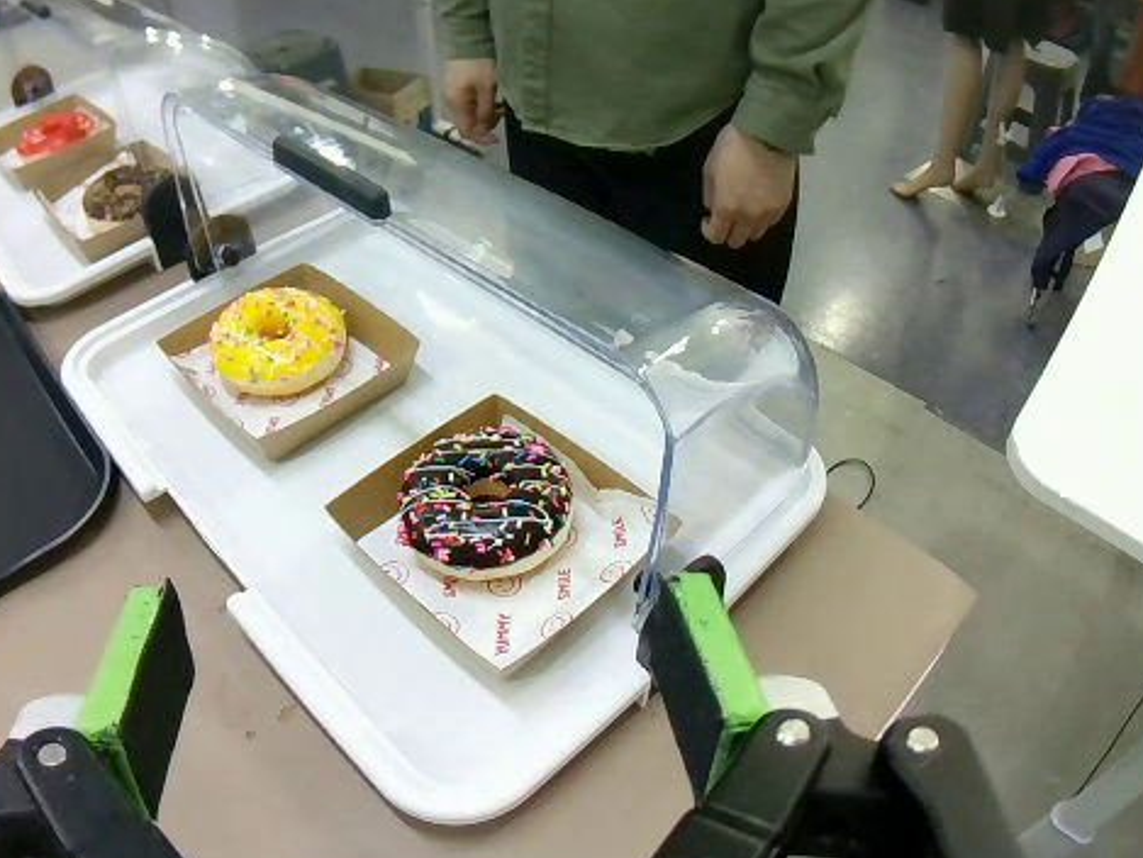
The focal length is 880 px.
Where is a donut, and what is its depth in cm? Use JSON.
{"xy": [488, 498], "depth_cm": 45.5}
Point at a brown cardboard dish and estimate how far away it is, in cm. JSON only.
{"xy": [369, 327], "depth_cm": 60.4}
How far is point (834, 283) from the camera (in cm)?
186.7
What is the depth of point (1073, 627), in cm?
111.0
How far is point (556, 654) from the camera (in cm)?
42.1
